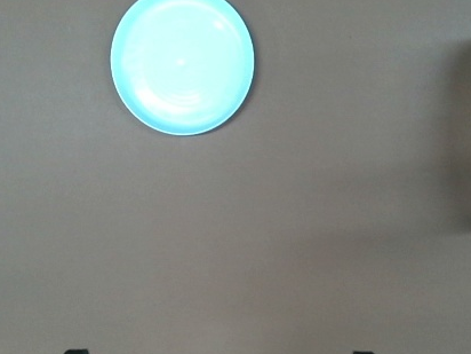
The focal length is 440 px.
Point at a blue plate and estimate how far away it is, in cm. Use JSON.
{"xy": [182, 54], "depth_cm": 57.6}
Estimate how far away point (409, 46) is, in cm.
57.3
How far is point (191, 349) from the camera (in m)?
0.65
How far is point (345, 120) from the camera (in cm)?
59.1
